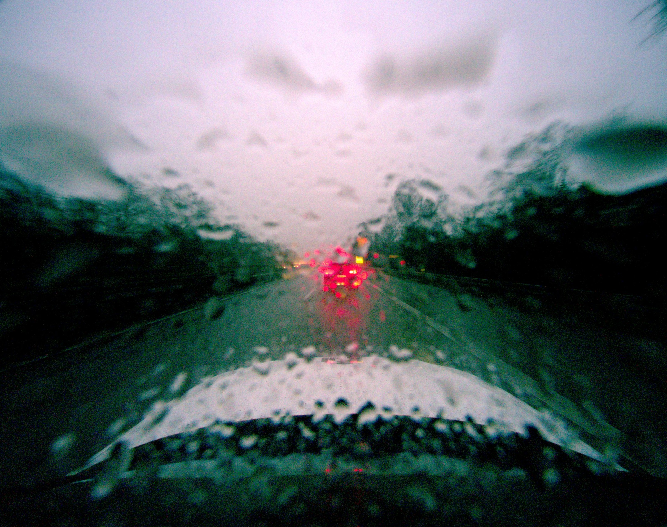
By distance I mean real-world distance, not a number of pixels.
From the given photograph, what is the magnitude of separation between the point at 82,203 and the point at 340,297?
927cm

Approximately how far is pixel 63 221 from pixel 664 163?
577 inches

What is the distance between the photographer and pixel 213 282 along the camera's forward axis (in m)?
15.1

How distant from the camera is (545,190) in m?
7.01

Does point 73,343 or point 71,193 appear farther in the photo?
point 71,193

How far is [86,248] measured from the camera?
6746mm

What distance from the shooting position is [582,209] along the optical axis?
6.63m

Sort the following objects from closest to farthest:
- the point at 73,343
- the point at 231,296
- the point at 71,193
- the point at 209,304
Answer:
1. the point at 73,343
2. the point at 71,193
3. the point at 209,304
4. the point at 231,296

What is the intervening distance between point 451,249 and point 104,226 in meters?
26.9

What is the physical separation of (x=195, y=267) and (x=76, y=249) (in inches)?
239

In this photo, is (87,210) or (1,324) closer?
(1,324)

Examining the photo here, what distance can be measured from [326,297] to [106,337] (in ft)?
25.9

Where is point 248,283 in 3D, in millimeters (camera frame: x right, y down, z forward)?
(-5998, 1421, 16611)

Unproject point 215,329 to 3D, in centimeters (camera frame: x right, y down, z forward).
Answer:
(-289, 157, 588)

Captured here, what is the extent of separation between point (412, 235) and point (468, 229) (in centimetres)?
2132

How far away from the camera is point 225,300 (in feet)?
35.8

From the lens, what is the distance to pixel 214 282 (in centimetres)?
1424

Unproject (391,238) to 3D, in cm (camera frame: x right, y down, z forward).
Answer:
(729, -319, 3440)

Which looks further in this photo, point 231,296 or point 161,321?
point 231,296

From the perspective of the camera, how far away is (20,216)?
6.16 metres

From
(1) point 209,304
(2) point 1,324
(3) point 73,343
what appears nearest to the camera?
(3) point 73,343

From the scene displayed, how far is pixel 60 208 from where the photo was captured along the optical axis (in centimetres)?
642

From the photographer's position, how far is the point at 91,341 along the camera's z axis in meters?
5.07
